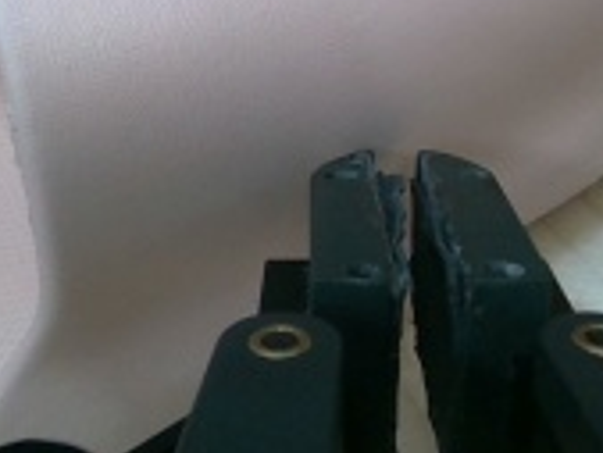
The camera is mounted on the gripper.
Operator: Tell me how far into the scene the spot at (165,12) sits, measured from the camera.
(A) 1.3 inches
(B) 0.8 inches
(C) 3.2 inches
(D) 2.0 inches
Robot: C
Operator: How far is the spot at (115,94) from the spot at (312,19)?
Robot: 0.9 inches
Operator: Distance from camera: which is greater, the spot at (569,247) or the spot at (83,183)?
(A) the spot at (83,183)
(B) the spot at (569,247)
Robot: B
